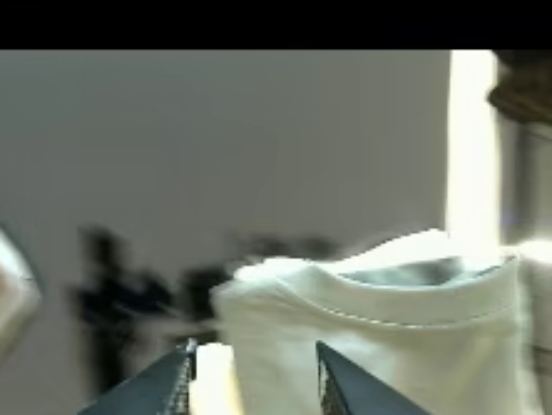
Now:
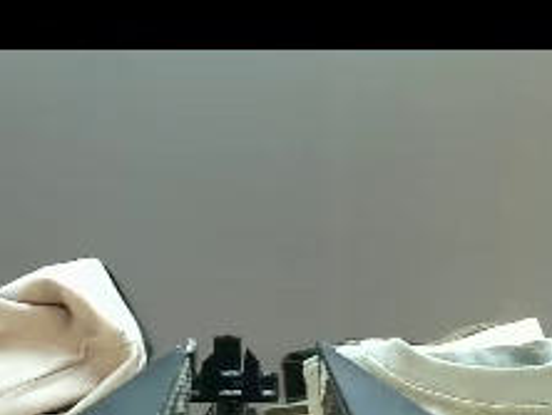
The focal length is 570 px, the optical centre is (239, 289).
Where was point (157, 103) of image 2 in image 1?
out of view
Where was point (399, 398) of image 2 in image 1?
on the gripper
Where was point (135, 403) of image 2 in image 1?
on the gripper
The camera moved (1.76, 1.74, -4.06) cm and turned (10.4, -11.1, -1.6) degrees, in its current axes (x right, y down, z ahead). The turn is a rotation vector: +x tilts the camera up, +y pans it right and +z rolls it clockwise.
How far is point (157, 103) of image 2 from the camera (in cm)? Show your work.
In image 1: out of view, so can't triangulate
Estimated depth ≈ 54.8 cm
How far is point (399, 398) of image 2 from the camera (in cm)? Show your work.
In image 1: it moves with the camera, so can't triangulate
Estimated depth ≈ 12.8 cm
